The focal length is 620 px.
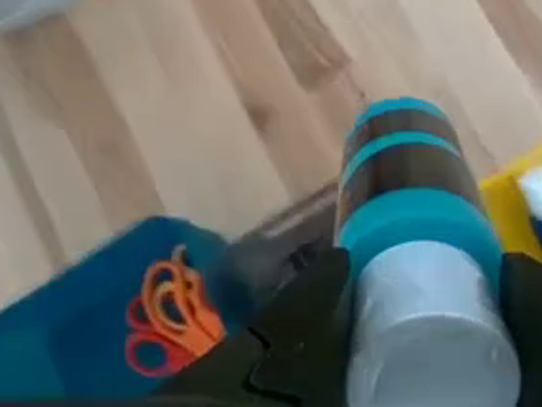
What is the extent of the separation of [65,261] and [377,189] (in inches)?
16.44

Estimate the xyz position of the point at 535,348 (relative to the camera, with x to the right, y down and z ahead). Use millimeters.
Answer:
(36, 20, 81)

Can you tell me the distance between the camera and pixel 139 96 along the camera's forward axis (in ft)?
1.575

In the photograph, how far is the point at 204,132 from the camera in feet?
1.502

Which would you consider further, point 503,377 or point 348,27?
point 348,27

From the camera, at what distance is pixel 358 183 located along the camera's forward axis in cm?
12.9

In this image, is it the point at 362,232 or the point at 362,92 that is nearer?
the point at 362,232

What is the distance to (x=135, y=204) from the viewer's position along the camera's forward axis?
18.77 inches

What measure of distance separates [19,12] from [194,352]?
0.287m

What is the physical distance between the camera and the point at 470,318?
0.086 meters

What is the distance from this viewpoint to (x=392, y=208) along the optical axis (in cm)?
11.1

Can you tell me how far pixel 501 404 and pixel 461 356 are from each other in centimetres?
1.1

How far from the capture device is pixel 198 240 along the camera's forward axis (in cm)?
40.1

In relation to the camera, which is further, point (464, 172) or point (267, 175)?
point (267, 175)

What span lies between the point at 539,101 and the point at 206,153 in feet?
0.765

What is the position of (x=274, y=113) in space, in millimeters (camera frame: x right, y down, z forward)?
(4, -64, 437)

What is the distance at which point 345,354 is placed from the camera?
0.091m

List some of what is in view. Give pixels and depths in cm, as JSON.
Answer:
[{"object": "small teal bottle", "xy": [407, 196], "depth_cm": 11.2}]
